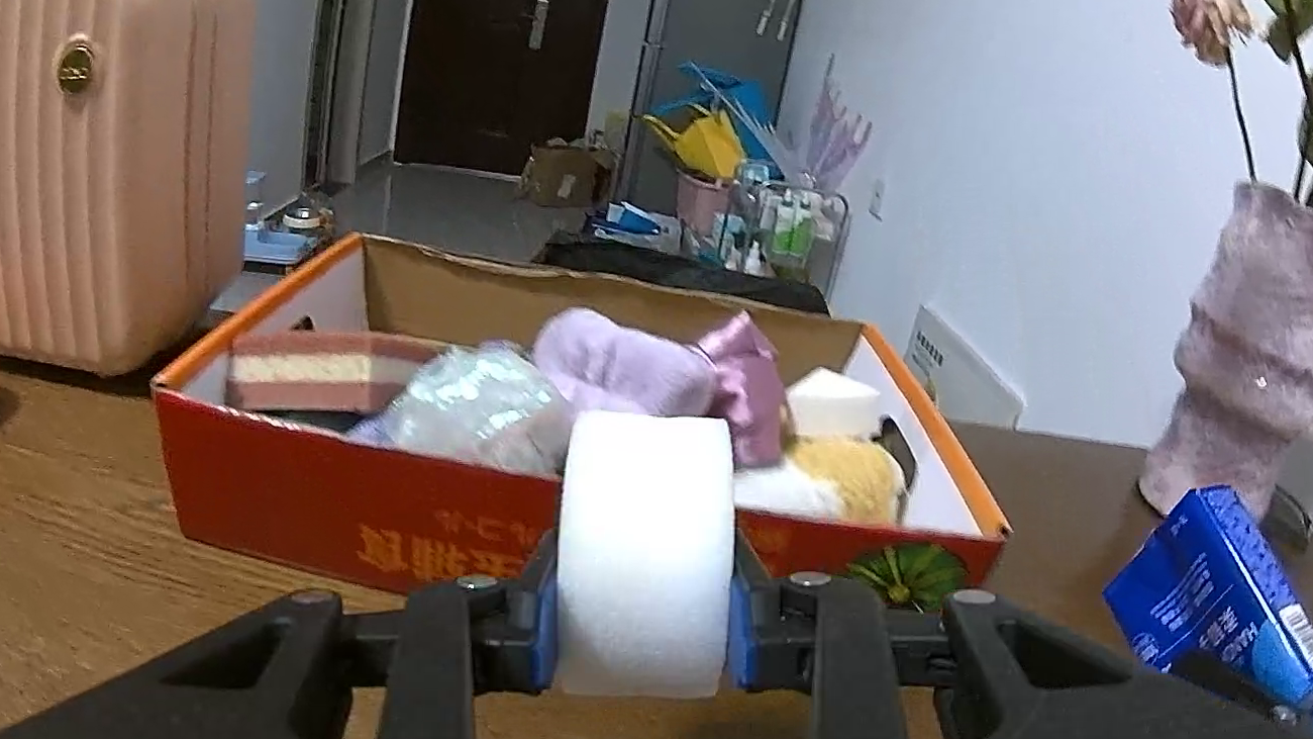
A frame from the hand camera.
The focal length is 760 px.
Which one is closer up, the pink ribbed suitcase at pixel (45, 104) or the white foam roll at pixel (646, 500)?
white foam roll

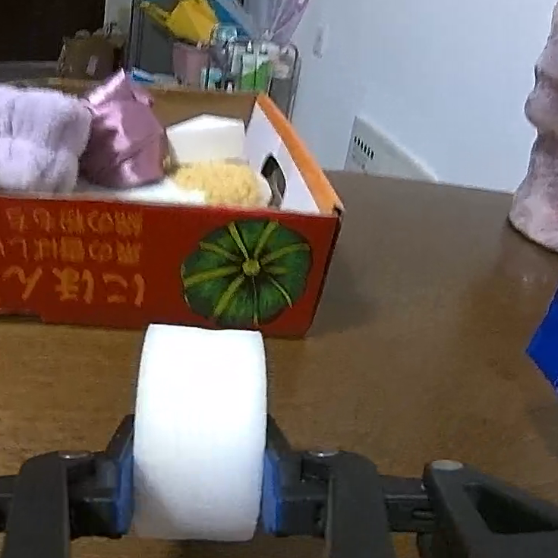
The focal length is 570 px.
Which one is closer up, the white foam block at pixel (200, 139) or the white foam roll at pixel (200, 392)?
white foam roll

